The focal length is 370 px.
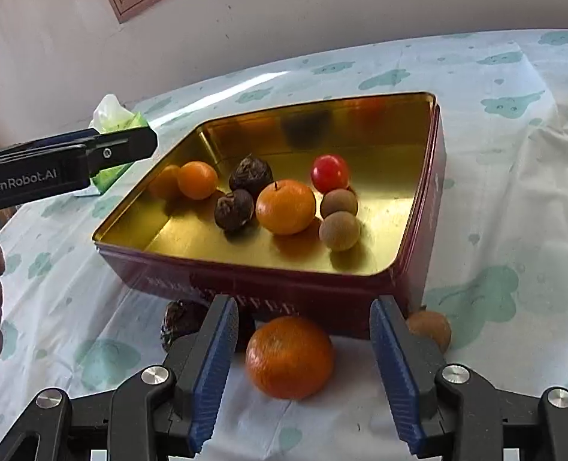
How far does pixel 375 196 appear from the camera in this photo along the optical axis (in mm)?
258

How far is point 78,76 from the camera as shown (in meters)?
1.091

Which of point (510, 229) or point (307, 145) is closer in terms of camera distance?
point (510, 229)

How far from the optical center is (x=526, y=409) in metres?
0.065

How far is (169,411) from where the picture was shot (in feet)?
0.229

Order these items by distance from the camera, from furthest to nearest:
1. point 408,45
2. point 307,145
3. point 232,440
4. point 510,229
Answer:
point 408,45, point 307,145, point 510,229, point 232,440

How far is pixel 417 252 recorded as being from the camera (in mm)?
164

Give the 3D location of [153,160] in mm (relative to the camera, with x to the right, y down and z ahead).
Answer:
(-181, -95, 480)

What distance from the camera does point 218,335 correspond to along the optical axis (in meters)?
0.095

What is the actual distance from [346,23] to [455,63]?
321 mm

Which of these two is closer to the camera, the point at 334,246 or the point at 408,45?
the point at 334,246

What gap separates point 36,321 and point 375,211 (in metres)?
0.328

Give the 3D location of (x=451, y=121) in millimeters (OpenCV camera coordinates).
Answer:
(150, -97, 295)

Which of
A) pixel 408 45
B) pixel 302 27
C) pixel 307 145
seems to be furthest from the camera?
pixel 302 27

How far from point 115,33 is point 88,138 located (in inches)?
38.14

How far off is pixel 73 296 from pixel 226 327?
27.5 cm

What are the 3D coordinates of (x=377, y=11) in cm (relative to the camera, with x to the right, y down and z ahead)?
(16.9, -40.5, 57.9)

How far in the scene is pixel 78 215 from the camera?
1.456 feet

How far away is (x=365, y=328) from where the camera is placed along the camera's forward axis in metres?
0.170

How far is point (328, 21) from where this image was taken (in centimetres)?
63.6

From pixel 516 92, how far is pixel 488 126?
76 millimetres

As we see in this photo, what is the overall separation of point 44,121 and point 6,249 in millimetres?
1297

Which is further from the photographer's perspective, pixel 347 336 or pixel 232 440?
pixel 347 336
